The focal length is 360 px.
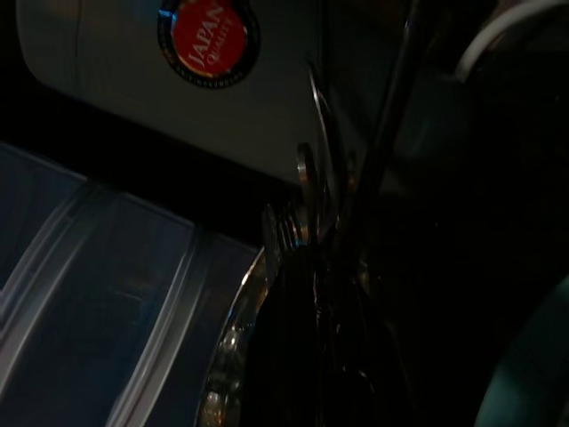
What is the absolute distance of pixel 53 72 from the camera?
0.191 metres

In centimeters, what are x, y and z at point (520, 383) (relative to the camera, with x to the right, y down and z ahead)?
(7.6, 5.5, 11.3)

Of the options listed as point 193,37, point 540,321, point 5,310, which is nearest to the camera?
point 540,321

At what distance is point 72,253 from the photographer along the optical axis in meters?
0.289

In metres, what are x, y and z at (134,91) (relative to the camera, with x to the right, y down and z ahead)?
(-0.083, -0.068, 0.194)

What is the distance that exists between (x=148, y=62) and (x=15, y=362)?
0.249 m

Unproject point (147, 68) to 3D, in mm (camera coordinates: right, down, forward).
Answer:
(-72, -76, 182)

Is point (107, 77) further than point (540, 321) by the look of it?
Yes

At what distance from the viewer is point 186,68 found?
0.182 m

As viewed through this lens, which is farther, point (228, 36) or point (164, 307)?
point (164, 307)

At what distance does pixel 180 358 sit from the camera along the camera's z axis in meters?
0.301

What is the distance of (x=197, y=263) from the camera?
330 millimetres

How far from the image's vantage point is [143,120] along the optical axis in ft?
0.701

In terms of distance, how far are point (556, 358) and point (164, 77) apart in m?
0.204

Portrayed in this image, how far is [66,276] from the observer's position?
0.930ft

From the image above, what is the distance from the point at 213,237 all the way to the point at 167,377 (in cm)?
13.3

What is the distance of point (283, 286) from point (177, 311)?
24.5cm

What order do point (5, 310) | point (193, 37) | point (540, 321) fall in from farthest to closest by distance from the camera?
point (5, 310) > point (193, 37) > point (540, 321)

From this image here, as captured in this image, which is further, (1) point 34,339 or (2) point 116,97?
(1) point 34,339

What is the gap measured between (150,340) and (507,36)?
35.9 centimetres

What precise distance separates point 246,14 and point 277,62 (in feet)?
0.090

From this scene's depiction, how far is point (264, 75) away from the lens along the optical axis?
18.7 centimetres

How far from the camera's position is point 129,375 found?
29.6 cm
